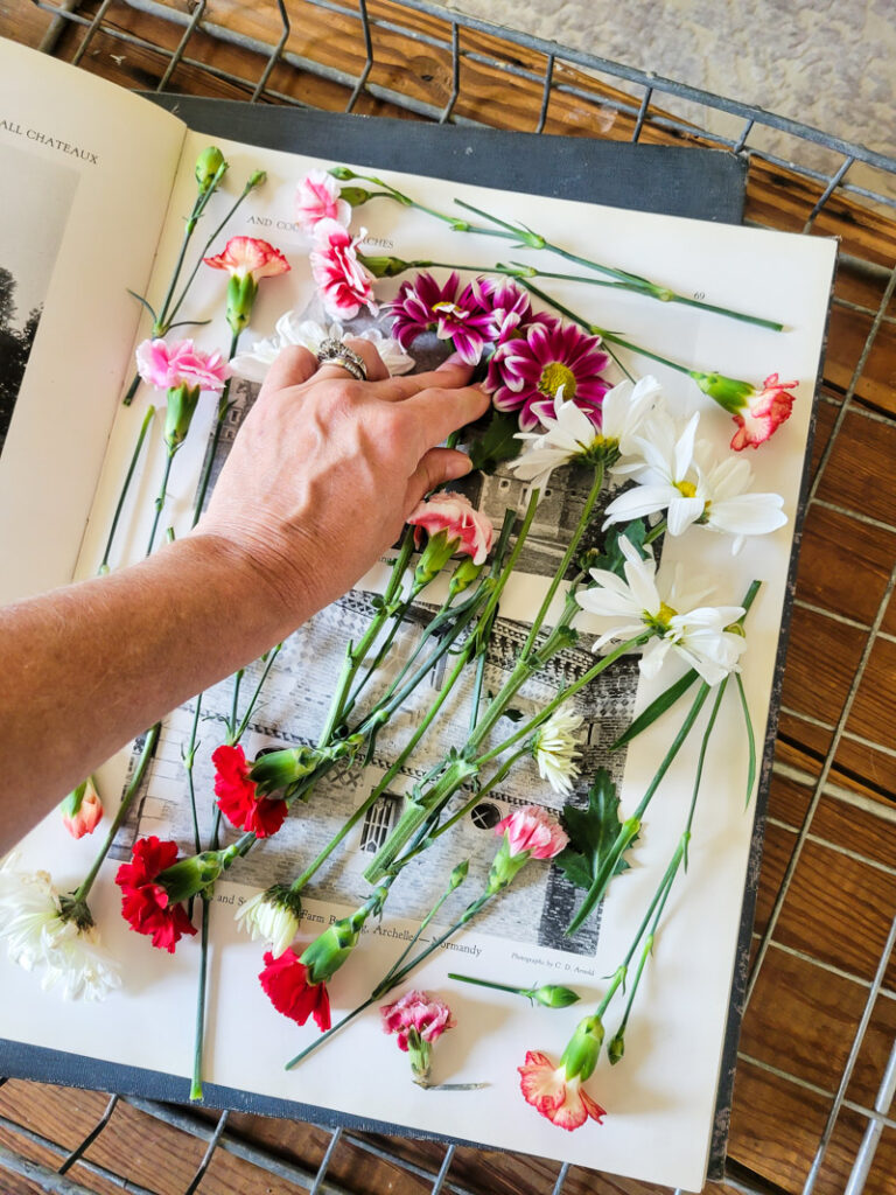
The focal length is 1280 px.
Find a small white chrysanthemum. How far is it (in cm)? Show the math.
Position in the image: (312, 344)
Edges: (231, 361), (398, 344)
Size in pixels = √((398 - 231)² + (361 - 344)²) = 168 px
True size ≈ 6.0 cm
Depth = focal length × true size / size in pixels = 1280 × 6.0 / 168 = 45.7 cm
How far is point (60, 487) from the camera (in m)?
0.46
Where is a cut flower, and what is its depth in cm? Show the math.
Position in the image: (663, 617)
Edges: (592, 577), (739, 657)
Size in pixels = √((739 - 592)² + (657 - 577)²) = 167 px
True size ≈ 5.4 cm
Depth = focal length × true size / size in pixels = 1280 × 5.4 / 167 = 41.4 cm
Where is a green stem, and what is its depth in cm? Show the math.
Position in the image: (121, 810)
Edges: (77, 901), (160, 725)
Size in pixels = √((160 - 77)² + (901 - 725)²) = 195 px
True size ≈ 6.9 cm
Depth = focal length × true size / size in pixels = 1280 × 6.9 / 195 = 45.3 cm
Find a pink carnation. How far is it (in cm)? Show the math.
Position in the image: (341, 270)
Edges: (326, 218), (354, 316)
Size in pixels = √((354 - 326)² + (316 - 218)²) = 102 px
True size ≈ 3.6 cm
Depth = focal length × true size / size in pixels = 1280 × 3.6 / 102 = 45.2 cm
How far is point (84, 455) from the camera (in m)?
0.46
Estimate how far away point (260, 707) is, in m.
0.45
